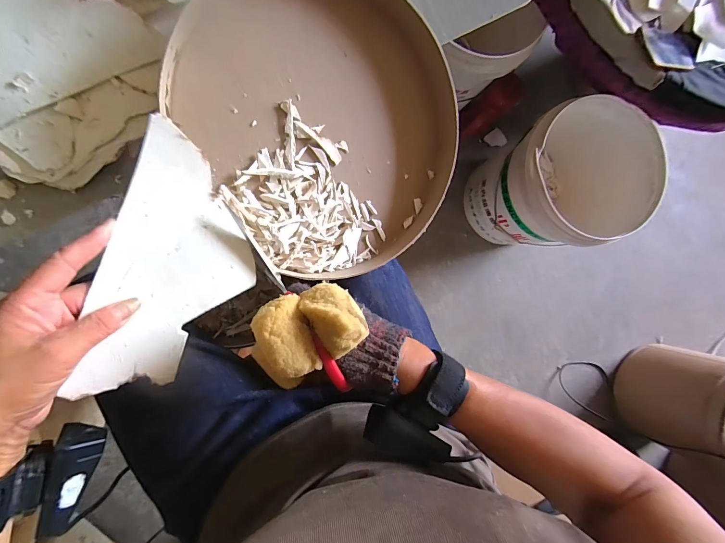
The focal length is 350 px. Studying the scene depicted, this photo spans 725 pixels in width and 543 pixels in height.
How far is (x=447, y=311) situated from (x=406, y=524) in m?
0.807

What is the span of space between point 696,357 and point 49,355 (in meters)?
1.176

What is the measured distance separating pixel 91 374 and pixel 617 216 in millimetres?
1036

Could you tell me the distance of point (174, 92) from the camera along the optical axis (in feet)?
1.057

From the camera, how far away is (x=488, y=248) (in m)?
0.996

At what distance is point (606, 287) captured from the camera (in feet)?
3.390

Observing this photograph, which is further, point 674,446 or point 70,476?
point 674,446

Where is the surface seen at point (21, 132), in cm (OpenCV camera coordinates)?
(-31.4, -12.8, 31.3)

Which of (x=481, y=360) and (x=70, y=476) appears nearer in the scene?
(x=70, y=476)

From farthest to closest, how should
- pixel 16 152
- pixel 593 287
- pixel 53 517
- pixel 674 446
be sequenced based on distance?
pixel 593 287
pixel 674 446
pixel 16 152
pixel 53 517

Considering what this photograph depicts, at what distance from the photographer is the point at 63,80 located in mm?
309

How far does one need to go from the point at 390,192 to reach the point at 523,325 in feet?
2.465

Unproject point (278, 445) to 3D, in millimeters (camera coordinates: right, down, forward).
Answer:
(-86, 177, 350)

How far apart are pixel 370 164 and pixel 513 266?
29.20 inches

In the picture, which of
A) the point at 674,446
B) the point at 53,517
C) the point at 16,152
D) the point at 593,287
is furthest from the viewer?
the point at 593,287

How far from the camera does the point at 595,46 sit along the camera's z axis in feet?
2.078

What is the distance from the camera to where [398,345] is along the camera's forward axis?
0.925ft

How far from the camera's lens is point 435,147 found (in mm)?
428

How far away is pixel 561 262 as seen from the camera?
1.057m

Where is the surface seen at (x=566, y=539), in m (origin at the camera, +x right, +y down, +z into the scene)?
(0.107, 0.142, 0.184)

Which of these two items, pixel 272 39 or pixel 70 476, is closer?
pixel 70 476

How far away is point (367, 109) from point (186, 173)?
21.4cm

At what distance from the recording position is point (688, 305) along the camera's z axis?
1012 mm
